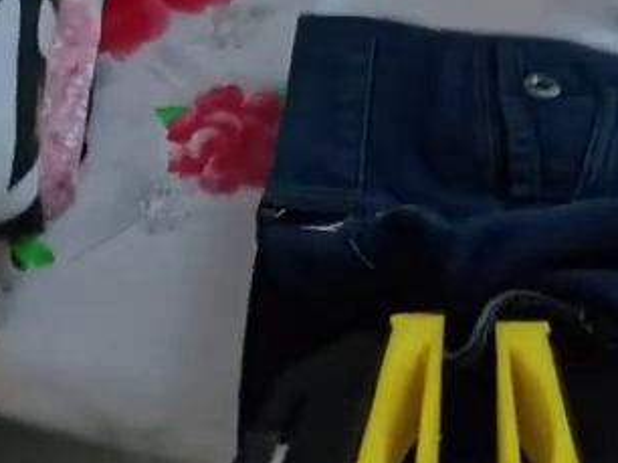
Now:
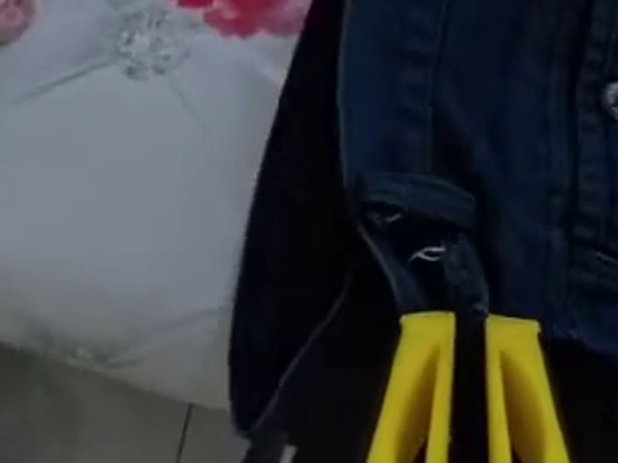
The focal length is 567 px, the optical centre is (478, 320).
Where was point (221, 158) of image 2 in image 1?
[223, 287]
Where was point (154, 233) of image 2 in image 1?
[180, 346]
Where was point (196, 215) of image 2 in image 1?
[209, 330]
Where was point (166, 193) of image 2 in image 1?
[186, 316]
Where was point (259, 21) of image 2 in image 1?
[239, 178]
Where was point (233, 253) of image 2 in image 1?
[237, 355]
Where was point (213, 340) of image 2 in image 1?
[229, 420]
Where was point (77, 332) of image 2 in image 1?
[131, 423]
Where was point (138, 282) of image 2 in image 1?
[172, 382]
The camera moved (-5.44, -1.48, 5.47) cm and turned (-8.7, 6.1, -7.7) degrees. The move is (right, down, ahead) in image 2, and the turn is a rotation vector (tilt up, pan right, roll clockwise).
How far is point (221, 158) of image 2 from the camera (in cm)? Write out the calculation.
Match in image 1: (223, 287)
Lens distortion: too large to triangulate
Depth by eye ≈ 18.6 cm
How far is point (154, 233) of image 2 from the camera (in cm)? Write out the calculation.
Match in image 1: (180, 346)
Lens distortion: too large to triangulate
Depth by eye ≈ 17.8 cm
